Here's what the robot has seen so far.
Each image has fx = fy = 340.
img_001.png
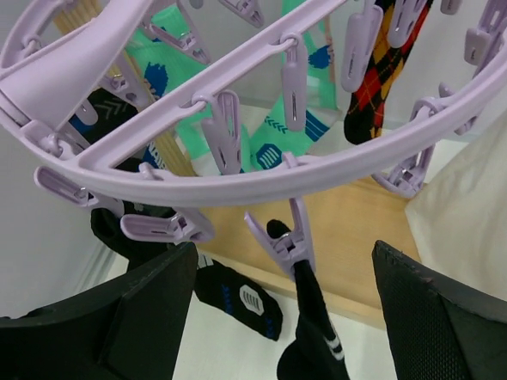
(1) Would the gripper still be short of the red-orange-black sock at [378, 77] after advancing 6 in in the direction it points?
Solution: yes
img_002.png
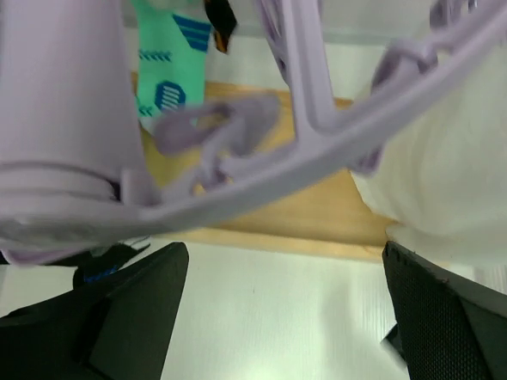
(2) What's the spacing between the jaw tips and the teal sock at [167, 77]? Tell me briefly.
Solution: I estimate 16 in.
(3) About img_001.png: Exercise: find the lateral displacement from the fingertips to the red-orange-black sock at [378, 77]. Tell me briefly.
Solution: Roughly 4 in to the right for the red-orange-black sock at [378, 77].
